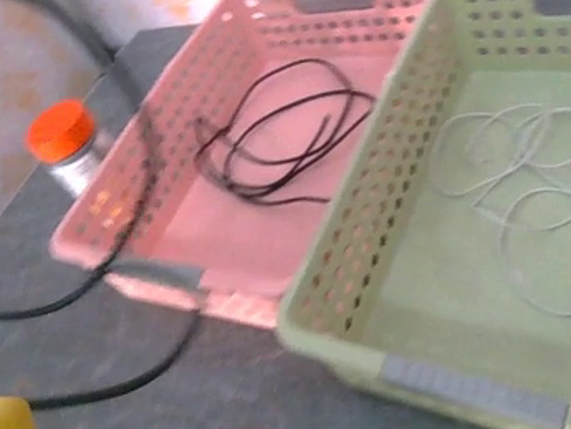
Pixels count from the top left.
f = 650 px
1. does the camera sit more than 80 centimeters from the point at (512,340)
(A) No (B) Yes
(A)
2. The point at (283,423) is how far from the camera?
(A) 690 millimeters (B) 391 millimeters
(B)
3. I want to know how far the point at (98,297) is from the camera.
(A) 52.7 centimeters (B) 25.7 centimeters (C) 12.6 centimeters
(A)
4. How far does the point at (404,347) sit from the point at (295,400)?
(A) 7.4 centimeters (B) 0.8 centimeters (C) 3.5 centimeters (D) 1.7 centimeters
(A)
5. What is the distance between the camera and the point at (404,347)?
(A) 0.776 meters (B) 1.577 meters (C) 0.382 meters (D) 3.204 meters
(C)
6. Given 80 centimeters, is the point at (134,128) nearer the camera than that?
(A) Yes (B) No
(A)
